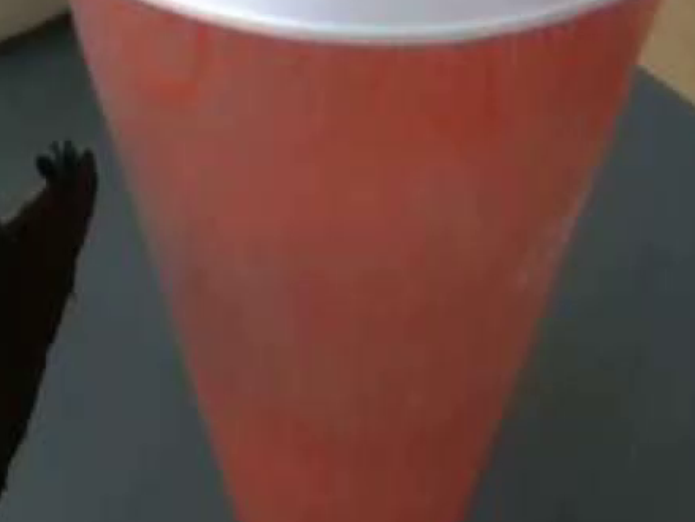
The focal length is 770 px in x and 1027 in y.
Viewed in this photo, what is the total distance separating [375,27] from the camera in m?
0.05

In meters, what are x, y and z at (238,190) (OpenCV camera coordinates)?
(-0.011, -0.006, 0.079)

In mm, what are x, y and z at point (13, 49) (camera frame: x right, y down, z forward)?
(-134, -64, 304)

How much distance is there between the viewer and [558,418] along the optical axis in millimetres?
232

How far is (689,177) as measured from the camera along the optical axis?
0.28 meters

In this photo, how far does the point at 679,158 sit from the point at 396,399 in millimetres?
211

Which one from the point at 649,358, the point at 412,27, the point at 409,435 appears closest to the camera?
the point at 412,27

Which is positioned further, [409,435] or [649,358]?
[649,358]

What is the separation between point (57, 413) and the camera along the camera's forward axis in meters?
0.23

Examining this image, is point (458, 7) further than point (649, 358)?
No

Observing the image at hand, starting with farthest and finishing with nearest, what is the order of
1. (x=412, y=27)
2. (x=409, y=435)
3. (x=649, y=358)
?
1. (x=649, y=358)
2. (x=409, y=435)
3. (x=412, y=27)

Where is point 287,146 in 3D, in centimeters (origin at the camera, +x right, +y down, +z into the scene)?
(-0.6, -0.8, 7.1)

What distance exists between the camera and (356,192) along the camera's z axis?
0.07m

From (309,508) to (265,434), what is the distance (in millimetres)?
22

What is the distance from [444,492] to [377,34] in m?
0.10

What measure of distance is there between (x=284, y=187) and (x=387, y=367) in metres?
0.03

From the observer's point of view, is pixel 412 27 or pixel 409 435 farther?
pixel 409 435

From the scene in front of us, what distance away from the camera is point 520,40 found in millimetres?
63

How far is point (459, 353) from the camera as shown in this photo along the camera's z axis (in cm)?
10.5

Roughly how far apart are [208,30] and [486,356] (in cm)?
6.2

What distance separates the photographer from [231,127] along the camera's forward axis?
7.2 cm

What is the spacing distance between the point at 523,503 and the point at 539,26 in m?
0.18

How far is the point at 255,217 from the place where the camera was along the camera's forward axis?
81 mm
